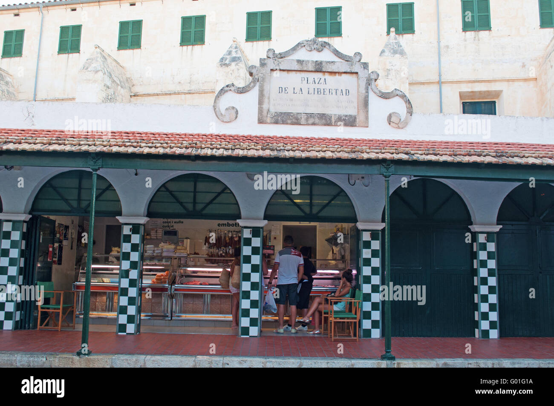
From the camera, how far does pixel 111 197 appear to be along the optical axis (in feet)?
36.4

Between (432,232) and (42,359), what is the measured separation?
838 cm

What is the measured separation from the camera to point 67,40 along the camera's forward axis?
1830 centimetres

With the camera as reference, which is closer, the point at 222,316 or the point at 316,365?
the point at 316,365

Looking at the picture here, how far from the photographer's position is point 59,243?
43.1 ft

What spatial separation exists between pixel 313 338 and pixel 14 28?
16.8 m

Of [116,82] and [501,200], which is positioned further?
[116,82]

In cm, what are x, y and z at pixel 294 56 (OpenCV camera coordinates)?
(41, -338, 1112)

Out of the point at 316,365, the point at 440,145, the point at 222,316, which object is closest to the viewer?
the point at 316,365

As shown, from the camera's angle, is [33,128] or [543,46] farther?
[543,46]

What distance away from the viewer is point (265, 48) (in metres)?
17.0

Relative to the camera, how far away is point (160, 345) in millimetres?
9297

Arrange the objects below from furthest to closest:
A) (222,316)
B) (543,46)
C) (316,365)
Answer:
1. (543,46)
2. (222,316)
3. (316,365)

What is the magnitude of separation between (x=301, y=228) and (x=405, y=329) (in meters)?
5.69

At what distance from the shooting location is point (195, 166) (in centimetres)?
886

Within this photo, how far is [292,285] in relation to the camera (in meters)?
10.8

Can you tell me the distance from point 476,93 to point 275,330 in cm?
1082

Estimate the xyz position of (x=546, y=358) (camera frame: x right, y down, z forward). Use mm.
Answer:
(4915, 2829, 8828)

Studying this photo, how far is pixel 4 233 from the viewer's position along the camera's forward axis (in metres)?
10.9

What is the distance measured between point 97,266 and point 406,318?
7.78 m

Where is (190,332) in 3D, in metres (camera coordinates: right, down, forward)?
(-1.96, 2.93, 10.99)

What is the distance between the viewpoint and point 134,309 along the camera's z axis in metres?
10.6

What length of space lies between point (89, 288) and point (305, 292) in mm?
4899
